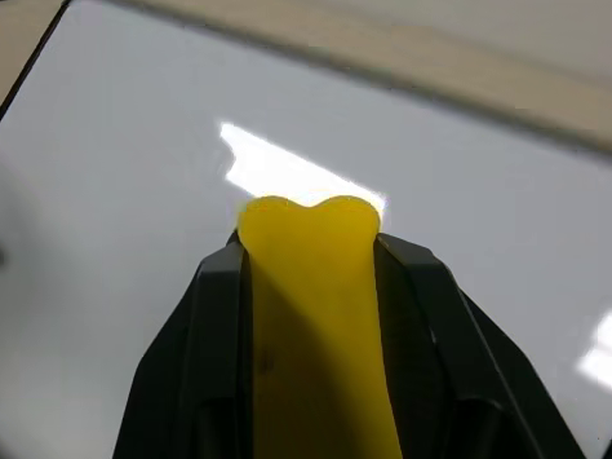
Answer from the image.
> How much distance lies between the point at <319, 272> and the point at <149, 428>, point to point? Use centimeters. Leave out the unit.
4.5
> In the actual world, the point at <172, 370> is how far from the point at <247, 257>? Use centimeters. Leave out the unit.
3.2
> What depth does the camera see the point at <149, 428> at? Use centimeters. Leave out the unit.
6.0
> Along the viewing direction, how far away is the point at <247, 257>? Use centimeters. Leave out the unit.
9.4
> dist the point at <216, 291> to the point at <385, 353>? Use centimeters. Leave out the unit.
3.4
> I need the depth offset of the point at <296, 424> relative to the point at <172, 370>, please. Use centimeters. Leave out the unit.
2.5
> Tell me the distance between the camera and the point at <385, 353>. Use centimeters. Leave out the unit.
9.2
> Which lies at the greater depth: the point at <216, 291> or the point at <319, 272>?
point at <319, 272>
